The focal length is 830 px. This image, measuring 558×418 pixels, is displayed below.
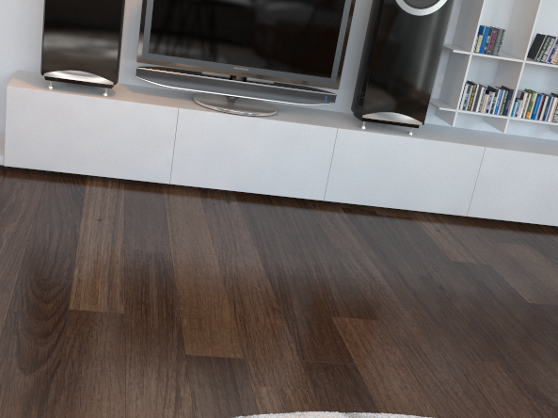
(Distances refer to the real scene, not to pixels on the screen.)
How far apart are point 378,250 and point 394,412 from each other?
1163mm

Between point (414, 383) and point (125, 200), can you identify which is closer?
point (414, 383)

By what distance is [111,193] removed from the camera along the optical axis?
319 centimetres

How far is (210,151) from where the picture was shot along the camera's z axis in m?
3.34

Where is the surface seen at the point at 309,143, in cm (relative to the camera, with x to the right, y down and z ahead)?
(12, -26, 340)

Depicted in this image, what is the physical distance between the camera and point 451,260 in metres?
3.10

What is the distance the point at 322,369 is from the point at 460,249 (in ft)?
4.31

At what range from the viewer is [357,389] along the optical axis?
6.68 ft

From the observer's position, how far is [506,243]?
3.42 meters

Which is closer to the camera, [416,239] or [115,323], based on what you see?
[115,323]

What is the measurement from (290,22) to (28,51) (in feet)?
3.50

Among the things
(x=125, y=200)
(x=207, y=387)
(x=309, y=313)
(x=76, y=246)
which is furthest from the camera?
(x=125, y=200)

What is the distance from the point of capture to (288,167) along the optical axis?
3.41 m

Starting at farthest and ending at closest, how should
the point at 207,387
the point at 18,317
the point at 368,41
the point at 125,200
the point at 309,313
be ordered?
the point at 368,41 > the point at 125,200 > the point at 309,313 > the point at 18,317 > the point at 207,387

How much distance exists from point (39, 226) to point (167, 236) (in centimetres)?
42

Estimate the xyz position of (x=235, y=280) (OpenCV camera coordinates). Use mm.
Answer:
(-134, 221, 2575)

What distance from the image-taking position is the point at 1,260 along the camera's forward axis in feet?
7.94

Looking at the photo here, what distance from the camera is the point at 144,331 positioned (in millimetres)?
2137

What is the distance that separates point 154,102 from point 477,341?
1589mm

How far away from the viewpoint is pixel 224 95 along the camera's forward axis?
359cm

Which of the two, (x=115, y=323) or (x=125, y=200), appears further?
(x=125, y=200)

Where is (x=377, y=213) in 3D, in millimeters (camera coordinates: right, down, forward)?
(415, 20, 3527)

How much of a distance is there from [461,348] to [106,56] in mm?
1726
